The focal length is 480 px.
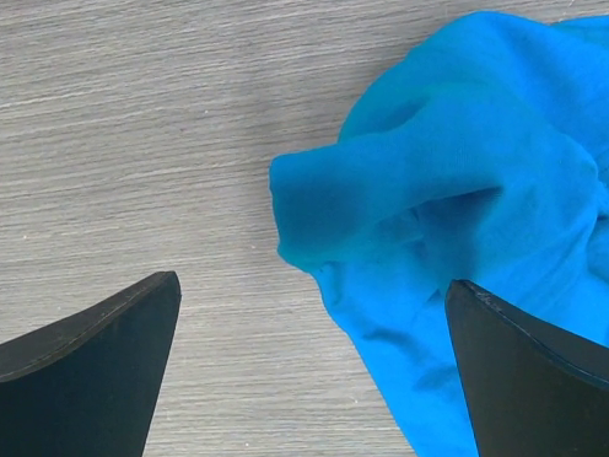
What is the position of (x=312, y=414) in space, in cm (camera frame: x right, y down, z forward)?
(0.5, 11.4, 29.3)

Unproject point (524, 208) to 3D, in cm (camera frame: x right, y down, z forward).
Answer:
(6.8, -0.6, 14.6)

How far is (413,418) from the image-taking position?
0.911ft

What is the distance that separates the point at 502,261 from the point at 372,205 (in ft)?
0.157

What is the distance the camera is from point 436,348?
27.0cm

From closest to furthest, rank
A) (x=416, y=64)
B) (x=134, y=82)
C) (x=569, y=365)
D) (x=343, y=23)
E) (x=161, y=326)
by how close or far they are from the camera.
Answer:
(x=569, y=365)
(x=161, y=326)
(x=416, y=64)
(x=343, y=23)
(x=134, y=82)

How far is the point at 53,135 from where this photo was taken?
0.290m

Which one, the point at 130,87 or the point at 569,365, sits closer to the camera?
the point at 569,365

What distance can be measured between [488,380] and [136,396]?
0.085m

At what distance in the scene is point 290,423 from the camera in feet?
0.971

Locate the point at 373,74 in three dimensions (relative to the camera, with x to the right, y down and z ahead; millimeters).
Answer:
(38, -84, 261)

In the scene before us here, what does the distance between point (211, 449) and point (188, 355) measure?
2.50 inches

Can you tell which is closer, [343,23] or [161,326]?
[161,326]

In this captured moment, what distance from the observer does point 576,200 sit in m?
0.154

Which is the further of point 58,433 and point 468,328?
point 468,328

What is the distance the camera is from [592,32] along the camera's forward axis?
9.00 inches

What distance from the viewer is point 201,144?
0.279 meters

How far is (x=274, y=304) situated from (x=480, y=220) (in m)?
0.165

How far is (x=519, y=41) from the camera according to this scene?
0.732 feet

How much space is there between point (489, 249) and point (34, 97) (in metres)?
0.273

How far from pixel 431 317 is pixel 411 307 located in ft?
0.050

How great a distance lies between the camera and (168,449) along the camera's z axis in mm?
310

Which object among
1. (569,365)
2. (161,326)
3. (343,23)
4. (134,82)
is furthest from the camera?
(134,82)
